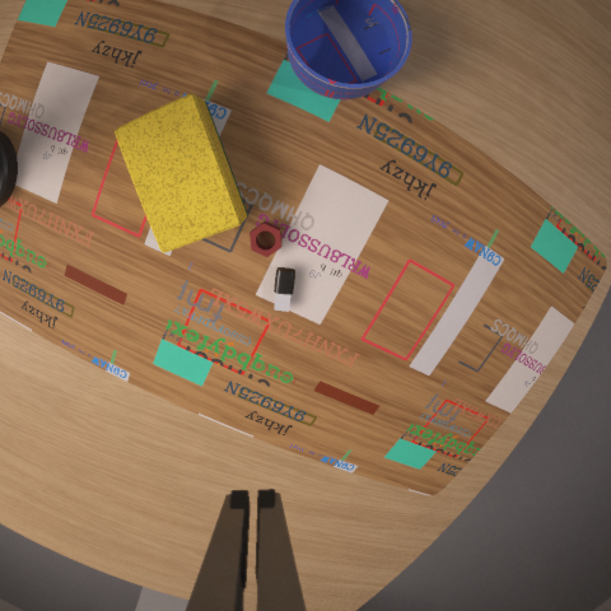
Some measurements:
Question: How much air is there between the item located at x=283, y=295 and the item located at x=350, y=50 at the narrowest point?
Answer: approximately 6 inches

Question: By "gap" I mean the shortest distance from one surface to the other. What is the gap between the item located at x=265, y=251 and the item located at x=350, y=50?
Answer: approximately 5 inches

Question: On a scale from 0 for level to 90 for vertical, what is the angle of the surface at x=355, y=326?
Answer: approximately 0 deg

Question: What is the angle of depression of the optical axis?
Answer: approximately 68 deg

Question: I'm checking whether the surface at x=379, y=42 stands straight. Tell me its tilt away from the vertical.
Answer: approximately 90 deg

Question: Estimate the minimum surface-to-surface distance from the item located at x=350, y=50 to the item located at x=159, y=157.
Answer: approximately 3 inches

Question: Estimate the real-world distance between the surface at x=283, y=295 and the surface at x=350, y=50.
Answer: approximately 9 inches

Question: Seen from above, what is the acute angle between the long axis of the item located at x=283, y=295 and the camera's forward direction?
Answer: approximately 10 deg

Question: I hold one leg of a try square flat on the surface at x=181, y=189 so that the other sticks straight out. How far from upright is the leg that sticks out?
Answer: approximately 0 deg

